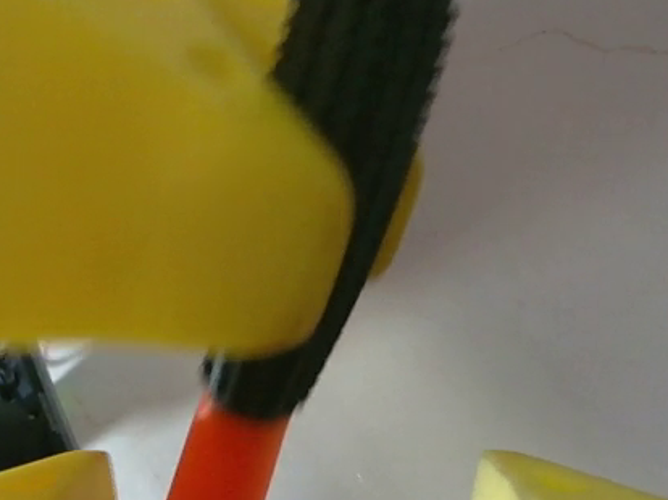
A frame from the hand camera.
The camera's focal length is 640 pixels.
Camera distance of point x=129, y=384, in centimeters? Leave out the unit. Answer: 45.0
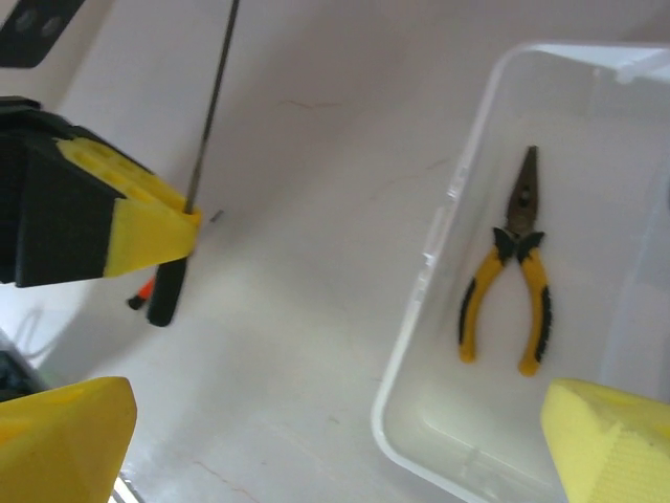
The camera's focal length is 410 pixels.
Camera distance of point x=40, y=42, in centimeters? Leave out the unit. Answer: 16.4
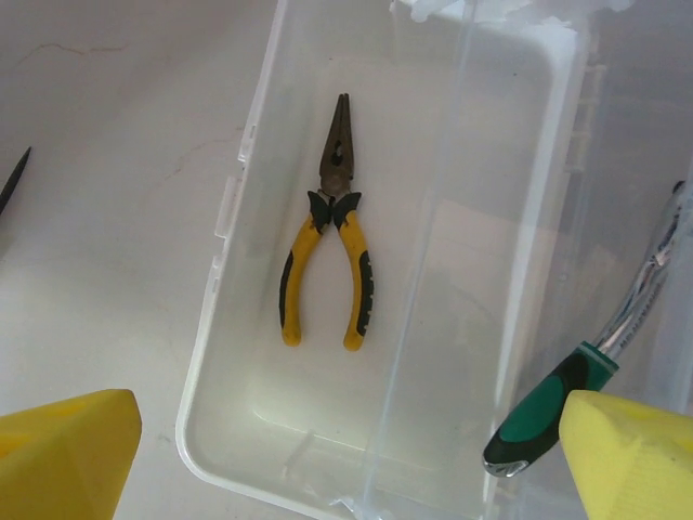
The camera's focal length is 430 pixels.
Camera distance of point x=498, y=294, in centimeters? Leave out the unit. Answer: 25.1
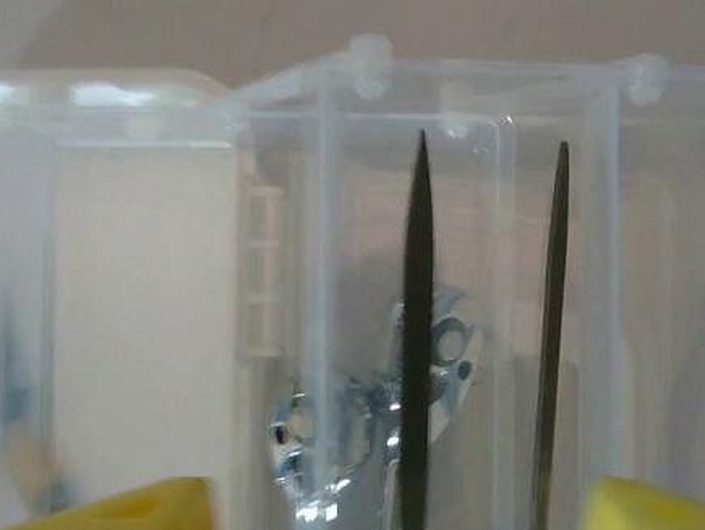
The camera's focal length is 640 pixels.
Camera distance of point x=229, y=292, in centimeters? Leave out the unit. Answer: 25.1
